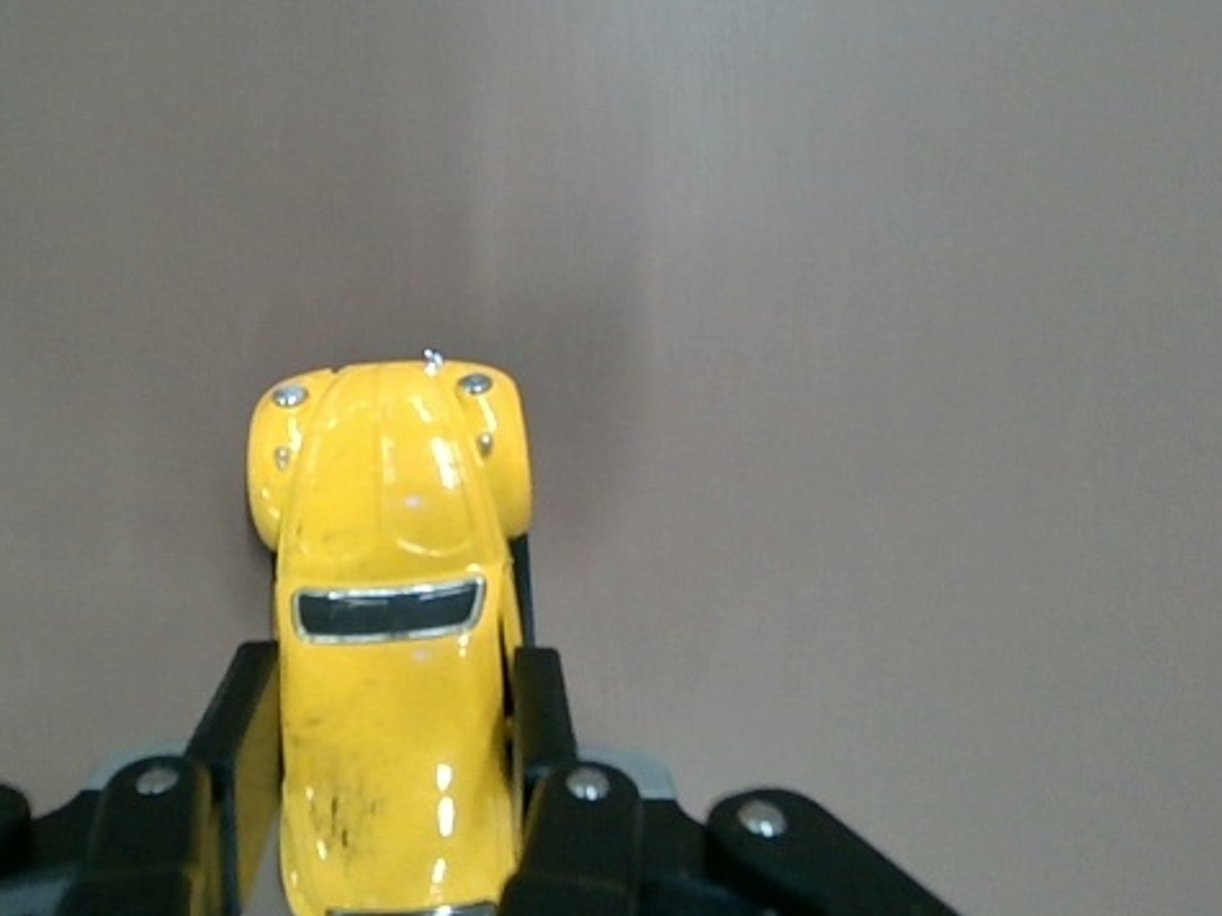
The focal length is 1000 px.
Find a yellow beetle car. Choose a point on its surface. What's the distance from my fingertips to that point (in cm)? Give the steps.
Where the fingertips would meet: pixel (404, 703), depth ≈ 16.4 cm
Yellow beetle car: pixel (387, 467), depth ≈ 15.3 cm
Forward = object depth − fingertip depth = 15.3 − 16.4 = -1.1 cm
Right of the fingertips ≈ -0.2 cm
Down from the fingertips ≈ -4.0 cm
Total distance = √(forward² + right² + down²) = √((-1.1)² + (-0.2)² + (-4.0)²) = 4.2 cm
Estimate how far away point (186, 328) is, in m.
0.179
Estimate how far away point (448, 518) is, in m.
0.151
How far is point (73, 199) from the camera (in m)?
0.179
